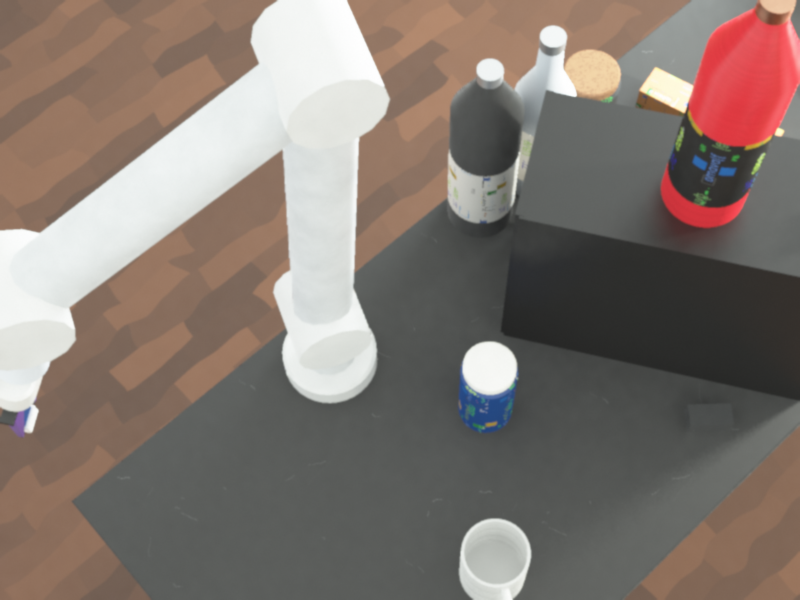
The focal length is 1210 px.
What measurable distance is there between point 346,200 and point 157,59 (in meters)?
1.556

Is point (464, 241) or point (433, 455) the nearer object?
point (433, 455)

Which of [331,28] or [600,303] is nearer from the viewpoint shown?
[331,28]

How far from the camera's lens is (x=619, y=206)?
128.7cm

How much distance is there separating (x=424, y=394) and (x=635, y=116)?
436 millimetres

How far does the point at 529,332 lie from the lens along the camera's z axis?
5.015 feet

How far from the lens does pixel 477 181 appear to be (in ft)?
4.893

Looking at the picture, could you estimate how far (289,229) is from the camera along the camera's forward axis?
4.007 feet

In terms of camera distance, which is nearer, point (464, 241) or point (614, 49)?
point (464, 241)

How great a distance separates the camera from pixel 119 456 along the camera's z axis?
2.195 m

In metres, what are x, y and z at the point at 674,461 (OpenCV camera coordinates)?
(0.335, 0.197, 1.477)

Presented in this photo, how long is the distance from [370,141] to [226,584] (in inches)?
49.25

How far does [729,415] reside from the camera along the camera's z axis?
1479mm

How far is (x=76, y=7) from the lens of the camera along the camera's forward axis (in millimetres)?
2647

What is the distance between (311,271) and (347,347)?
6.79 inches

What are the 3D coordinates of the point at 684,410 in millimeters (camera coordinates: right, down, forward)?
(354, 137, 1506)

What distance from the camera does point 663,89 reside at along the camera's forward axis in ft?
5.474
